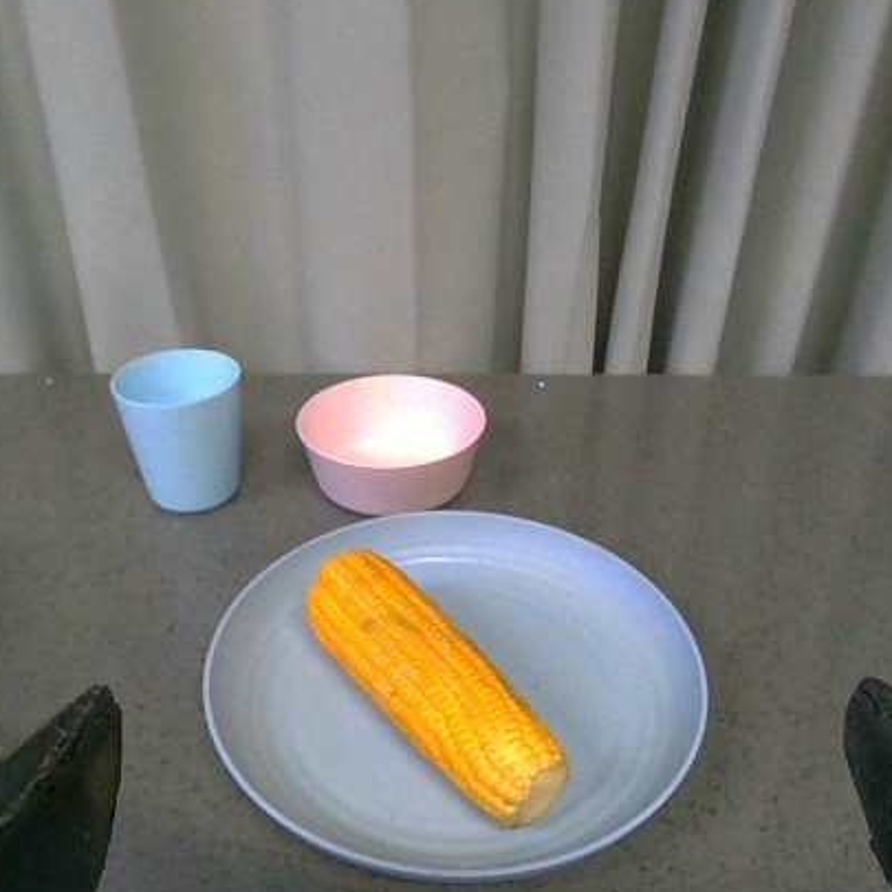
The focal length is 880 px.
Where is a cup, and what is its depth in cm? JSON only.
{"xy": [199, 421], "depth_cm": 50.6}
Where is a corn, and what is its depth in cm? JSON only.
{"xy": [379, 626], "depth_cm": 39.2}
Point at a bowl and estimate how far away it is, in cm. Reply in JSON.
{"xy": [390, 443], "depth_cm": 60.0}
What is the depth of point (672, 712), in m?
0.385
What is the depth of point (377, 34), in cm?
56.1
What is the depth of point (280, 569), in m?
0.451
